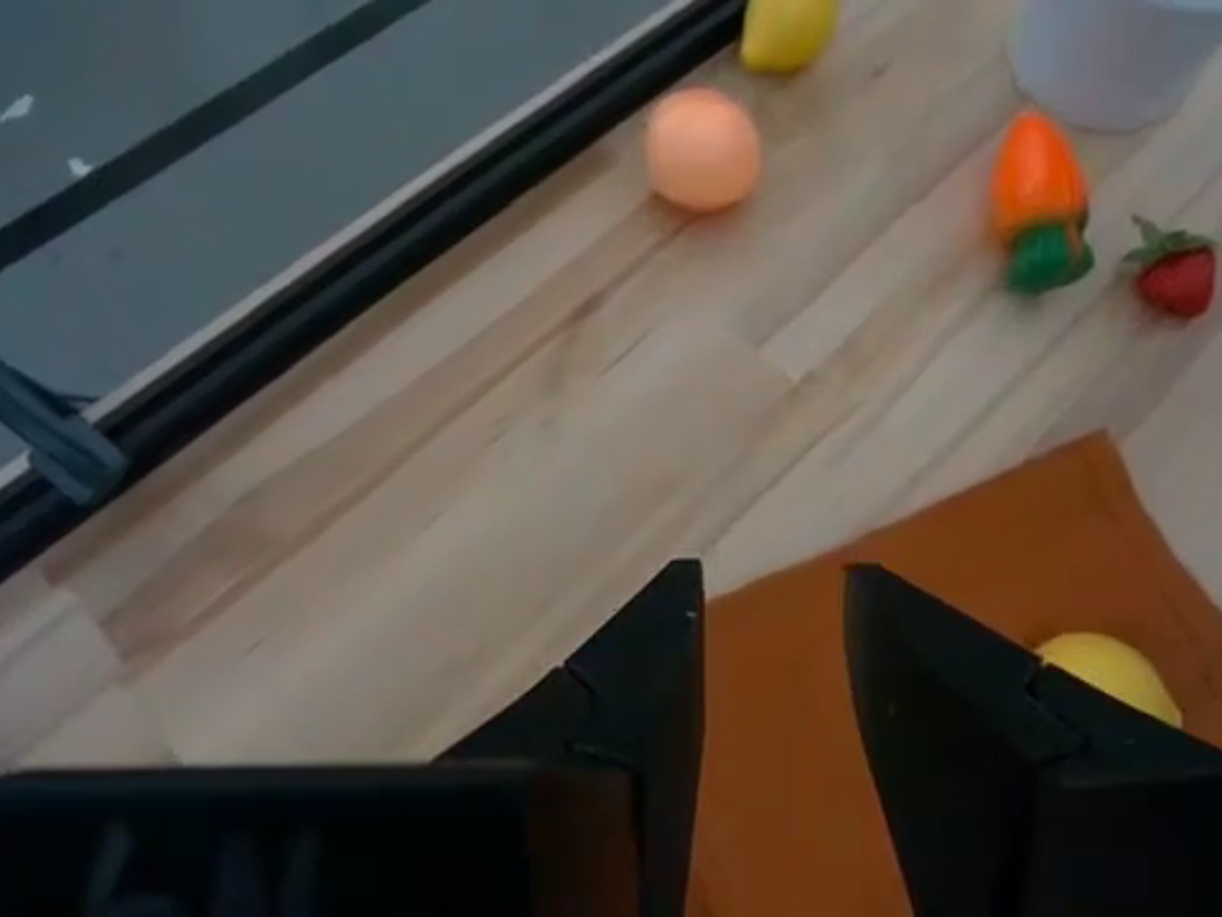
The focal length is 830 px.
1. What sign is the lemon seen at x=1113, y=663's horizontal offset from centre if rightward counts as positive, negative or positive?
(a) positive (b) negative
(a)
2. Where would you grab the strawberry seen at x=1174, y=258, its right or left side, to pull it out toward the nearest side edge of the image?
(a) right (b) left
(a)
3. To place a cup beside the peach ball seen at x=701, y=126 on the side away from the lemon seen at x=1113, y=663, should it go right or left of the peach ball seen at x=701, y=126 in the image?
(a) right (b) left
(b)
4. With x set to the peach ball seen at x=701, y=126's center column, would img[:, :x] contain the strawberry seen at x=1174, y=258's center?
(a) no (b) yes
(a)
